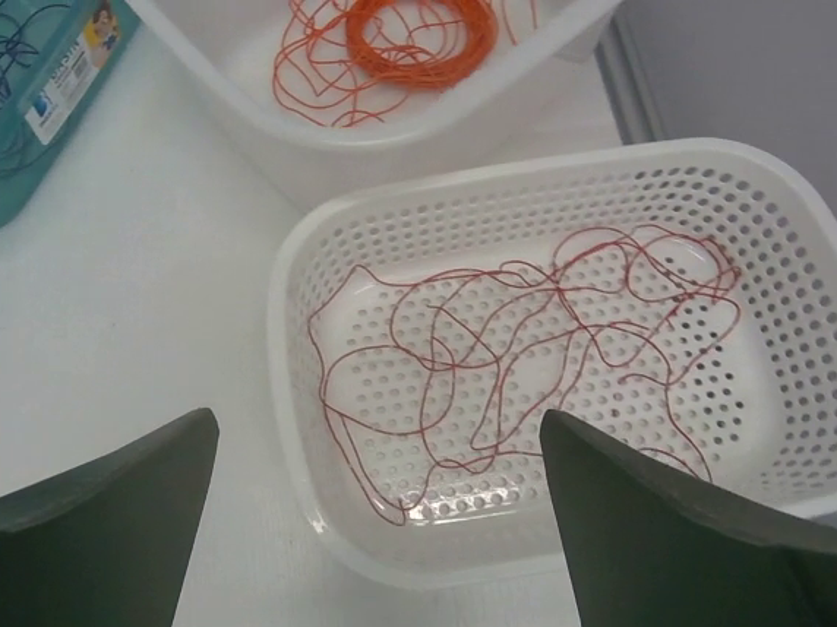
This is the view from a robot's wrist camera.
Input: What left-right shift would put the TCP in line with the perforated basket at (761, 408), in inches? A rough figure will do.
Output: right 11
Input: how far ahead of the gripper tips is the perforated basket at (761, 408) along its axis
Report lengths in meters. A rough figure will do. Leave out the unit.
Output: 0.14
